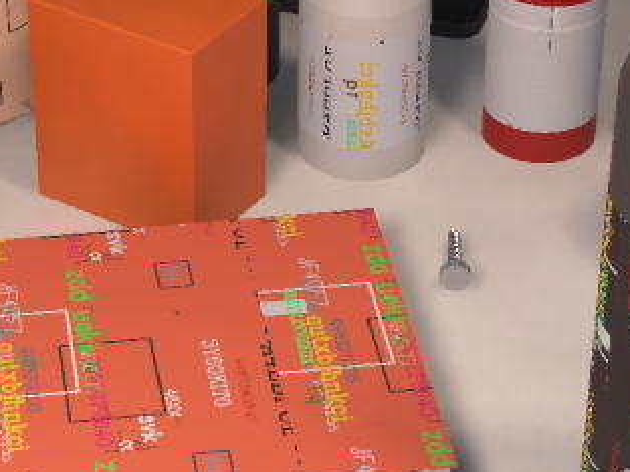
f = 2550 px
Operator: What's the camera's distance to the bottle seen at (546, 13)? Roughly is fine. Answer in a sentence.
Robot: The range from the camera to the bottle seen at (546, 13) is 101 cm.
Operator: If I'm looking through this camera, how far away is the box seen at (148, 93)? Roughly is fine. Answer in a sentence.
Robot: The box seen at (148, 93) is at a depth of 96 cm.
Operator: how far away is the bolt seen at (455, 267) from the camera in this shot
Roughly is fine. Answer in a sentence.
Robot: From the viewpoint of this photo, the bolt seen at (455, 267) is 97 cm away.
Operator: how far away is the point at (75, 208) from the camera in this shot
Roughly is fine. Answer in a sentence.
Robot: Along the camera's viewing axis, the point at (75, 208) is 102 cm out.
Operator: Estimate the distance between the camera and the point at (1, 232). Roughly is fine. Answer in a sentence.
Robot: The distance from the camera to the point at (1, 232) is 101 cm.
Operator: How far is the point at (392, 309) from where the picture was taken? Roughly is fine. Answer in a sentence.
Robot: The z-distance from the camera to the point at (392, 309) is 93 cm.
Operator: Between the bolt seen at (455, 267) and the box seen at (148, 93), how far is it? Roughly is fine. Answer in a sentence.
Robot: distance from the box seen at (148, 93) to the bolt seen at (455, 267) is roughly 13 cm
